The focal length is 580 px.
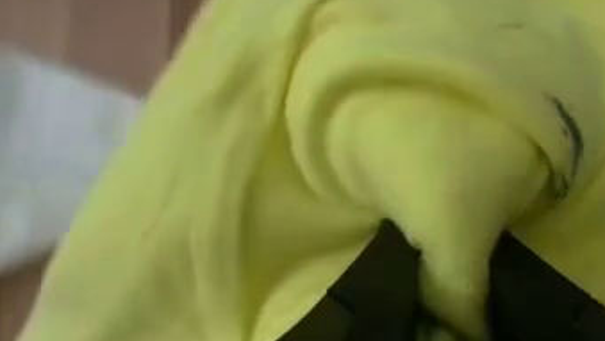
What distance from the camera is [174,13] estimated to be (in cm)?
27.4

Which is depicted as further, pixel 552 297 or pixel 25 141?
pixel 25 141

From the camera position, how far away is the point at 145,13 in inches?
10.89

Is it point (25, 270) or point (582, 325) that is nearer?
point (582, 325)

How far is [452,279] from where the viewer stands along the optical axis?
0.08 metres

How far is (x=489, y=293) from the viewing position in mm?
78

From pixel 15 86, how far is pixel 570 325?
0.870ft

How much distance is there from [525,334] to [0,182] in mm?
234

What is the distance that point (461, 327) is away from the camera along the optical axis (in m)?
0.08

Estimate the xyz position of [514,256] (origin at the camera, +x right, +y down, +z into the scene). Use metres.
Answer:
(0.032, 0.013, 0.084)

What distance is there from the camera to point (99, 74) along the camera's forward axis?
0.27 meters

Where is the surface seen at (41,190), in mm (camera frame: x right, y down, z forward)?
(-101, 8, 245)

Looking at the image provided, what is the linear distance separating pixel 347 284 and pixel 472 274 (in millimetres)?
20

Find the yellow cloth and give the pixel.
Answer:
[441,211]

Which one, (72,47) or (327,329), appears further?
(72,47)

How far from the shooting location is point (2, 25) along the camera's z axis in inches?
11.32

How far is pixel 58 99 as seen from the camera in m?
0.26
